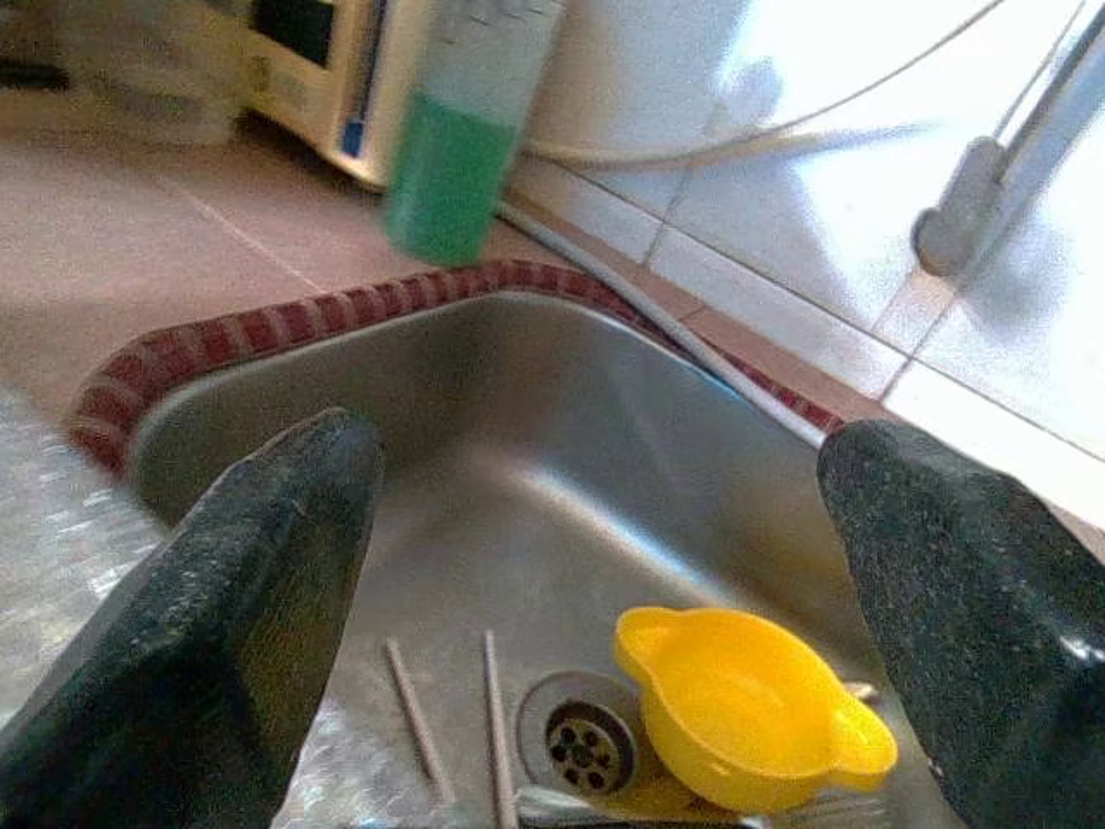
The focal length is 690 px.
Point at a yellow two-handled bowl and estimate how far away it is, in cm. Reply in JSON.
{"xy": [750, 707], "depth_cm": 34.8}
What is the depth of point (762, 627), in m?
0.372
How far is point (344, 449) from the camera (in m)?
0.086
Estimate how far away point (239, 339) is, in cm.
27.3
